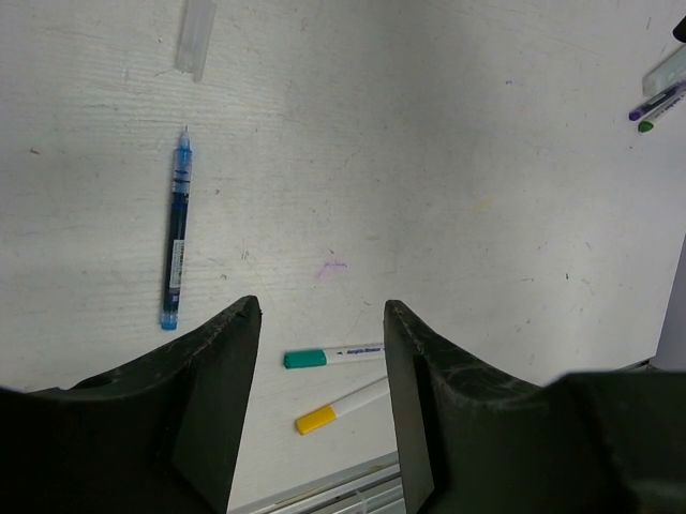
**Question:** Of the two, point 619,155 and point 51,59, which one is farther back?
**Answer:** Point 619,155

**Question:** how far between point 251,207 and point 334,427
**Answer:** 202 mm

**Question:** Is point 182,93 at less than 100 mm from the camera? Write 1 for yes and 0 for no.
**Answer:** 0

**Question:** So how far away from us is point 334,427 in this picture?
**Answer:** 355 mm

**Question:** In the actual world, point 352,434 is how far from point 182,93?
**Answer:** 297 mm

